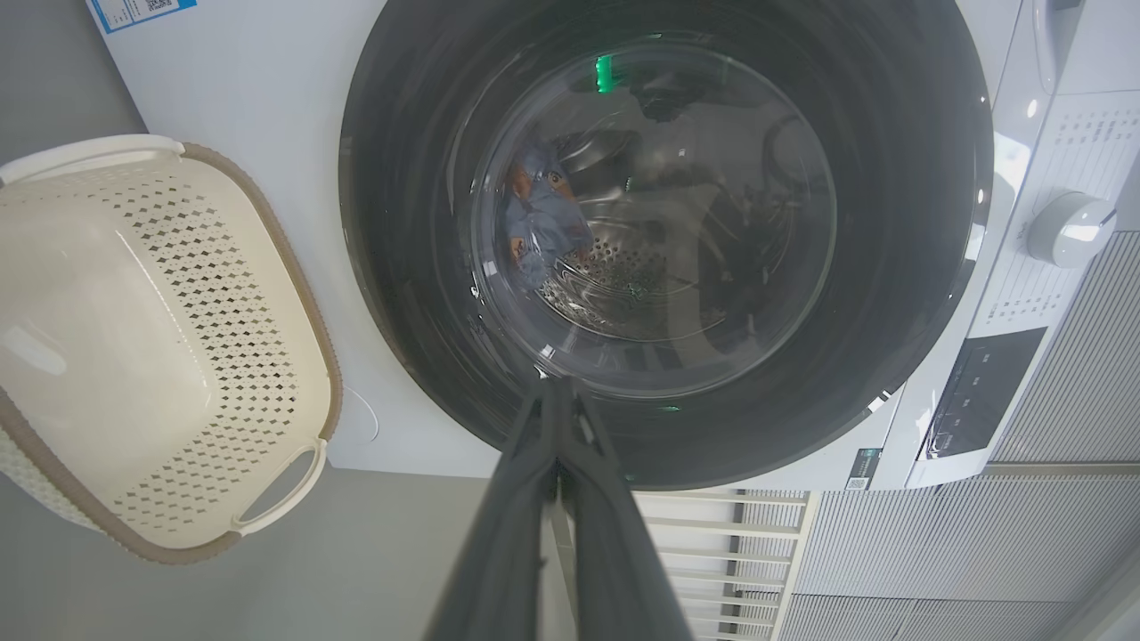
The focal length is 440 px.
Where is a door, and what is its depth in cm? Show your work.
Pixel: (891, 355)
Edges: (347, 245), (966, 245)
Size in the image = 966 - 347 = 619 px
Actual size ≈ 44.1 cm
Depth = focal length * actual size / size in the image = 440 * 44.1 / 619 = 31.3 cm
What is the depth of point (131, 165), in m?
0.284
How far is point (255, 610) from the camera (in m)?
0.463
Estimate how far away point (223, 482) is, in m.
0.366
